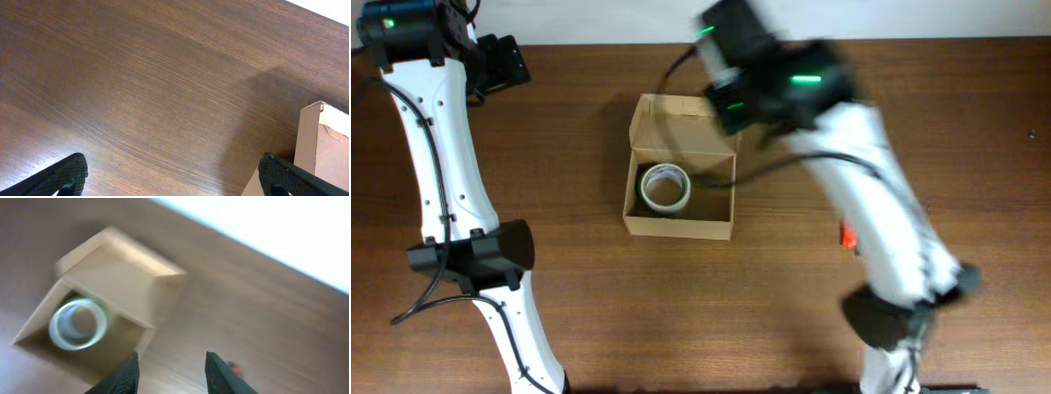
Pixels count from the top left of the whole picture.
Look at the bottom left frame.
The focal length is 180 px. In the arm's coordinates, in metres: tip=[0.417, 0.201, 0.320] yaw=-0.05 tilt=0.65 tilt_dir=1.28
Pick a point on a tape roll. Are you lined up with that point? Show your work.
Tape roll: pixel (76, 324)
Spot straight below the gripper: (148, 337)
Offset right in the picture ~ -0.159 m
Offset up in the picture ~ 0.028 m
Picture right, in the arm's axes = (cos(yaw), sin(yaw)) = (cos(-0.05), sin(-0.05)) = (0.999, -0.050)
Picture up, in the arm's axes = (-sin(yaw), cos(yaw)) = (0.050, 0.999)
Move = offset right * picture right + offset up * picture up = -0.159 * (0.999, -0.050) + 0.028 * (0.050, 0.999) = (-0.157, 0.036) m
New position = tip + move = (0.417, 0.201) + (-0.157, 0.036) = (0.260, 0.237) m
Distance to move = sqrt((-0.157)**2 + 0.036**2) = 0.161 m
Lined up (within 0.02 m)? 0.161 >= 0.02, so no
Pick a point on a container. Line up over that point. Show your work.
Container: pixel (117, 274)
Spot straight below the gripper: (148, 337)
Offset right in the picture ~ -0.066 m
Offset up in the picture ~ 0.124 m
Picture right, in the arm's axes = (cos(yaw), sin(yaw)) = (cos(-0.05), sin(-0.05)) = (0.999, -0.050)
Picture up, in the arm's axes = (-sin(yaw), cos(yaw)) = (0.050, 0.999)
Move = offset right * picture right + offset up * picture up = -0.066 * (0.999, -0.050) + 0.124 * (0.050, 0.999) = (-0.060, 0.127) m
New position = tip + move = (0.417, 0.201) + (-0.060, 0.127) = (0.357, 0.328) m
Distance to move = sqrt((-0.060)**2 + 0.127**2) = 0.140 m
Lined up before moving (within 0.02 m)? 0.140 >= 0.02, so no
